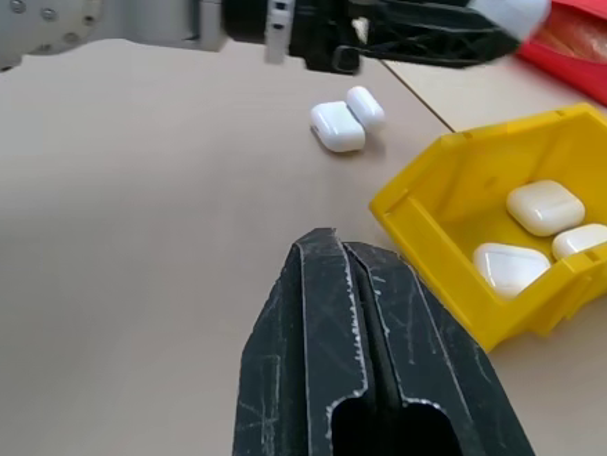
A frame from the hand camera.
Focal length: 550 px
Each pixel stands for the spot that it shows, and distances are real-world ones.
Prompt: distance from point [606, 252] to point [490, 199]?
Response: 115mm.

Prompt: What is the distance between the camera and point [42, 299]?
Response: 291mm.

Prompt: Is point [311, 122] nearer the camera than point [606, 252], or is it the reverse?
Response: Point [606, 252].

